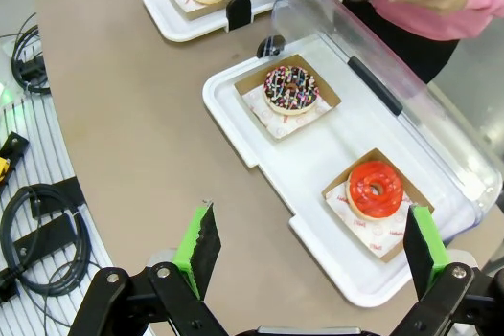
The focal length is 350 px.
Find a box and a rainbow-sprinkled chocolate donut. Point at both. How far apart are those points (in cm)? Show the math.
Box: pixel (375, 154), depth ≈ 55.6 cm
Rainbow-sprinkled chocolate donut: pixel (289, 87), depth ≈ 58.8 cm
Gap in the image plane ≈ 17.9 cm
Depth gap = 58.8 - 55.6 = 3.2 cm
Total distance = sqrt(gap in the image plane^2 + depth gap^2) = sqrt(17.9^2 + 3.2^2) = 18.2 cm
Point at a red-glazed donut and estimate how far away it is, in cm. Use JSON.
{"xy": [371, 177], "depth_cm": 52.3}
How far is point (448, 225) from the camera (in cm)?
52.4
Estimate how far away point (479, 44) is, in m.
2.357
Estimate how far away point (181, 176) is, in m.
0.513
